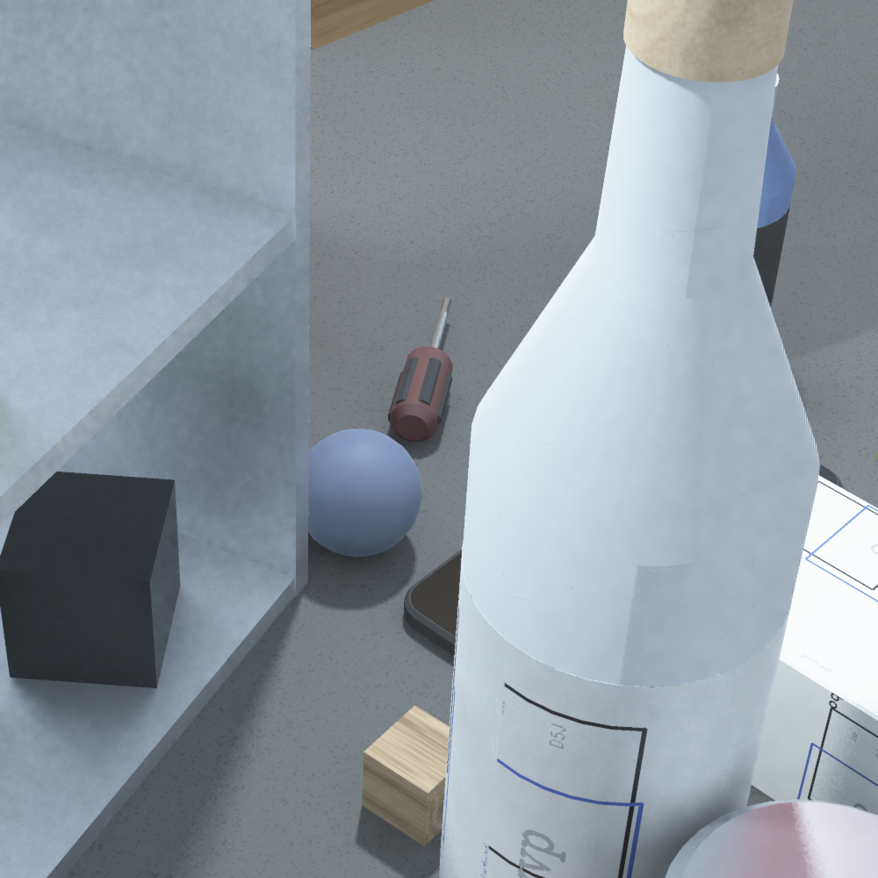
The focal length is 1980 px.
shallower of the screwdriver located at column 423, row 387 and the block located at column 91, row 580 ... The block
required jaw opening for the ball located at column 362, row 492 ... 3.8 centimeters
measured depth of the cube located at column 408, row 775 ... 56.7 centimeters
